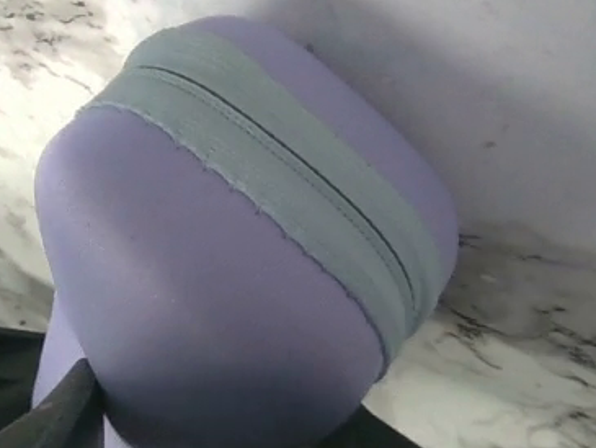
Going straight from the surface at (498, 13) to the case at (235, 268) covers 5 cm.
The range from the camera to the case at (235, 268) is 9 cm.
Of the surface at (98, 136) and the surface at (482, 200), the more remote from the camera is the surface at (482, 200).
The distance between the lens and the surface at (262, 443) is 10 cm.
